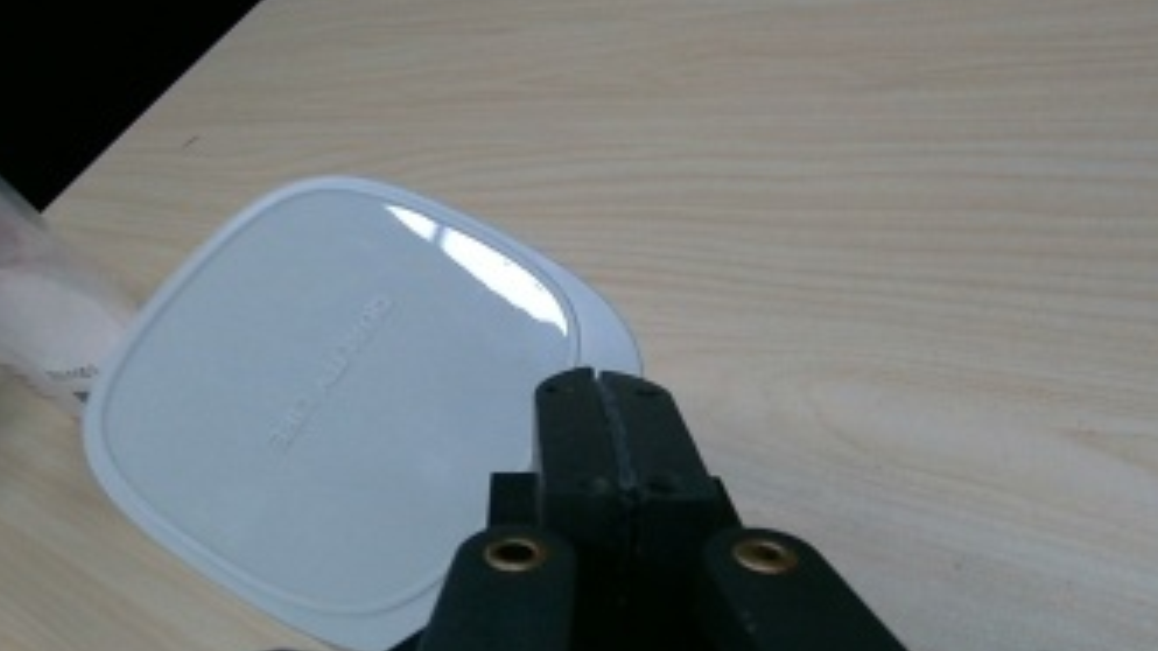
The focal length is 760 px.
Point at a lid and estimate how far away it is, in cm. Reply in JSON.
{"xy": [306, 418], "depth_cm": 14.6}
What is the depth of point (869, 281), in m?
0.257
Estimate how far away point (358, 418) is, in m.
0.145
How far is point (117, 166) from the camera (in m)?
0.576
